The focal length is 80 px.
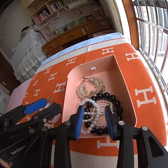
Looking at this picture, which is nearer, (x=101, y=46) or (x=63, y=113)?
(x=63, y=113)

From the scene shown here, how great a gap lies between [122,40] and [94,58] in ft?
0.637

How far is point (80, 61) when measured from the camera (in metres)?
0.340

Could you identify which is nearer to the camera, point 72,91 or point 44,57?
point 72,91

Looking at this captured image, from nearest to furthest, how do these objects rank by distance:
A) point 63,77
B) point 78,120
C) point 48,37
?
point 78,120, point 63,77, point 48,37

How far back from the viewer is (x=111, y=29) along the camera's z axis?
0.875 m

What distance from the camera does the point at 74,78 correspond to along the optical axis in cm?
24.0

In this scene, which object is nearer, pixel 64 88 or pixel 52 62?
pixel 64 88

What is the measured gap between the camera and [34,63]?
138.5cm

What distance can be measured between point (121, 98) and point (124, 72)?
3.39 inches

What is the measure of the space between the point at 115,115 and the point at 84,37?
1.242 m

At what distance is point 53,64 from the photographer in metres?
0.483

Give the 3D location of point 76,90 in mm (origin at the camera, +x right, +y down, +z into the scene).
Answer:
(-22, 19, 232)

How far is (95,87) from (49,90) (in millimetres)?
209

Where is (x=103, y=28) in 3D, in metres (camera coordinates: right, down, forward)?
(0.249, -0.812, 0.897)

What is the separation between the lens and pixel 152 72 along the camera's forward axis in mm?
514

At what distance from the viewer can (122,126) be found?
0.064m

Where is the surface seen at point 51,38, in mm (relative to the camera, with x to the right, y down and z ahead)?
(-704, -947, 1329)

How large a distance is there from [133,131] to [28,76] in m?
2.160

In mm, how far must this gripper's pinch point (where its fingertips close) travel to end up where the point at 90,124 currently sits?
45

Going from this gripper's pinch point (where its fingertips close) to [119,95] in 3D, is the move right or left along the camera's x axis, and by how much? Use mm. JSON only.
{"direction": "right", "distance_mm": 66}

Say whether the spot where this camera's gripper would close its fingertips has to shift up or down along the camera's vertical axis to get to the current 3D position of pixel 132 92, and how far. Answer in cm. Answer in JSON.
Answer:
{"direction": "up", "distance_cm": 2.4}

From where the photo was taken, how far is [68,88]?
19.9 centimetres

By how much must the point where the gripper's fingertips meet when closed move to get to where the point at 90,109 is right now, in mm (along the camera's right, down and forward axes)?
(-2, 16, 46)

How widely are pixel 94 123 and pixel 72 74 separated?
0.492 feet

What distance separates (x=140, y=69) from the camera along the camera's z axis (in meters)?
0.185

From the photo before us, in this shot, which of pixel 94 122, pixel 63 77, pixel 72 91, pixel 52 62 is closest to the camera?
pixel 94 122
